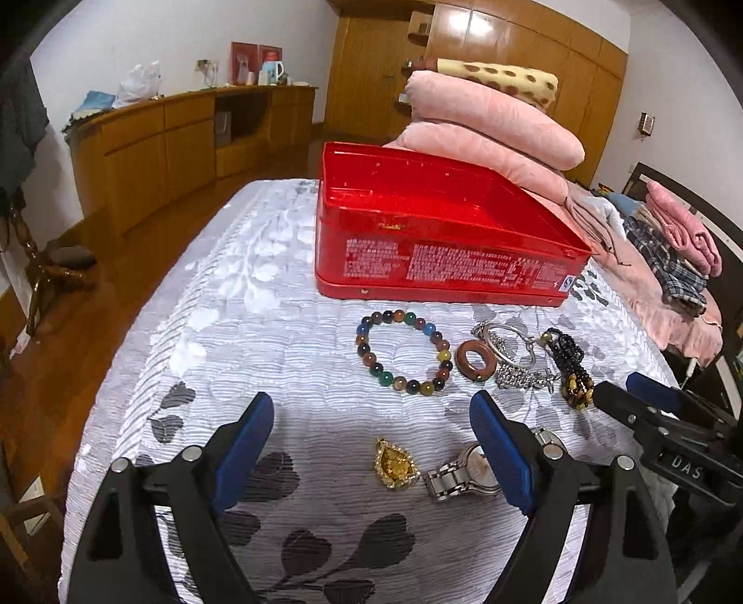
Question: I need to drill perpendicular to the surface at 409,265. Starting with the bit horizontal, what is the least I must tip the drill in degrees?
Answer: 1

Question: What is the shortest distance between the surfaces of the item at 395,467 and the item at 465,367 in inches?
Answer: 2.6

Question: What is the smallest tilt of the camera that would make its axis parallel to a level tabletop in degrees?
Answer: 41

